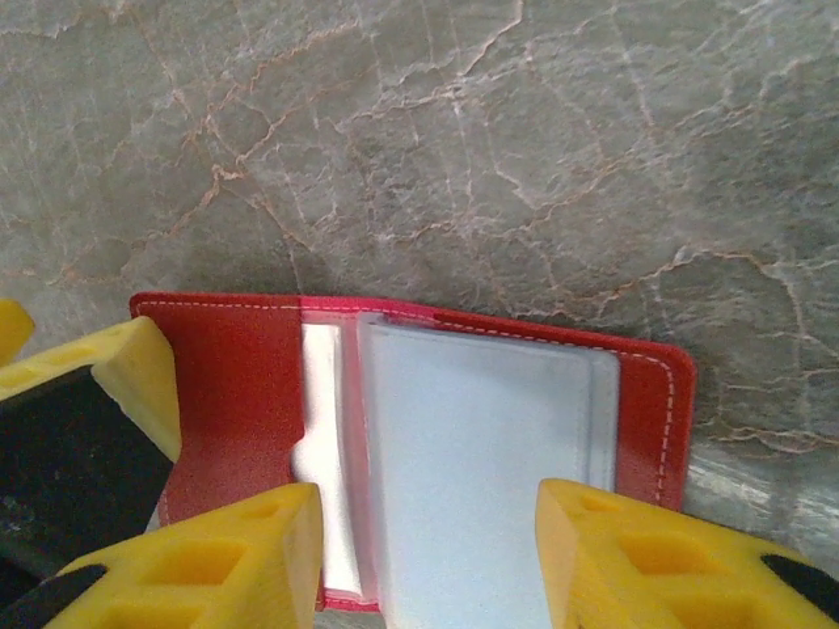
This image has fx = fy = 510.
**Question:** From the jaws, how far left or right is the pale credit card @ 471,459? Roughly is fine. Reply in plain English.
**Answer:** Close to 11mm to the right.

**Question:** How much does the wrist need to advance for the fingertips to be even with the pale credit card @ 471,459? Roughly is fine. Reply in plain English.
**Answer:** About 26mm along the axis.

